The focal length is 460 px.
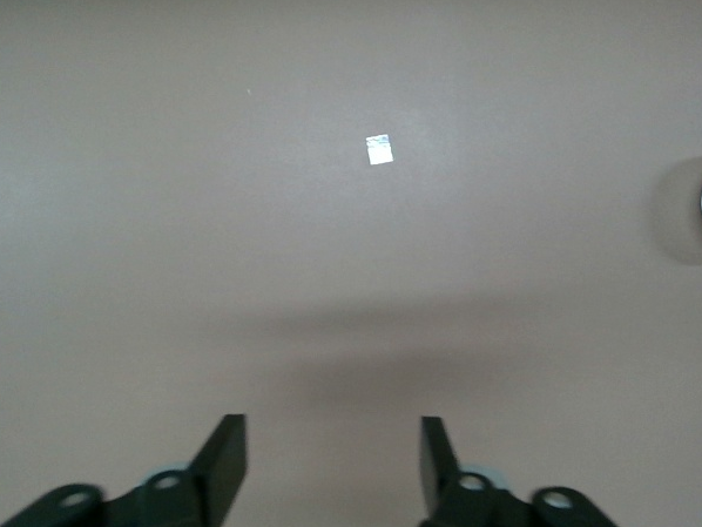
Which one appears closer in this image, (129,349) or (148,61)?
(148,61)

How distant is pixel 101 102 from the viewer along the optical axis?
526 millimetres

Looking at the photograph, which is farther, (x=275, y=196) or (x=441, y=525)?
(x=275, y=196)

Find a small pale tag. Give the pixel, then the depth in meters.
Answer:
[380, 150], 0.510 meters

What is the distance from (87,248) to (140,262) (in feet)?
0.217

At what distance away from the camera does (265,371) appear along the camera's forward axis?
546mm

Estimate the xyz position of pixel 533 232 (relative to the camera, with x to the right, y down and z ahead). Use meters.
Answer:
(0.206, -0.034, 0.507)

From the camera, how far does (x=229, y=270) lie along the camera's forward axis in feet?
1.761

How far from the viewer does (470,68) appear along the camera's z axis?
494mm

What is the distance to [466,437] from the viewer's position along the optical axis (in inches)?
21.13

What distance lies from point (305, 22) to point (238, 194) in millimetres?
204

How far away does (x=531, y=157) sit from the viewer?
0.499 meters

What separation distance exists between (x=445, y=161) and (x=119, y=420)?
0.503 metres

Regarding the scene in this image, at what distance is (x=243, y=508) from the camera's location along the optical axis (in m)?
0.566

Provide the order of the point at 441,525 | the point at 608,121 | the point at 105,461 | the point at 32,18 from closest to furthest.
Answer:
the point at 441,525 → the point at 608,121 → the point at 32,18 → the point at 105,461

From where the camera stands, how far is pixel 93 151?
53.3cm

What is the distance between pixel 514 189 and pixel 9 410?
2.193ft

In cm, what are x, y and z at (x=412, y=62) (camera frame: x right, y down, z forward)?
(6.8, -22.1, 49.8)
